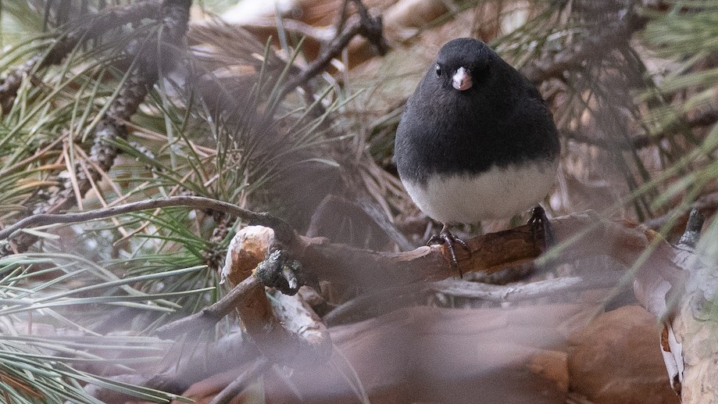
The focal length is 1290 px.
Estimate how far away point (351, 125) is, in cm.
72.3
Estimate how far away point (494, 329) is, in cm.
61.5
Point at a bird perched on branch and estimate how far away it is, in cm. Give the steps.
Pixel: (476, 141)
Endpoints: (458, 265), (463, 38)
Apparent size = sqrt((463 - 458)^2 + (265 - 38)^2) = 227 px
Physical size: about 10.7 cm
Distance = focal length * physical size / apparent size = 1290 * 10.7 / 227 = 60.8 cm
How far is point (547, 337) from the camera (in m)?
0.61
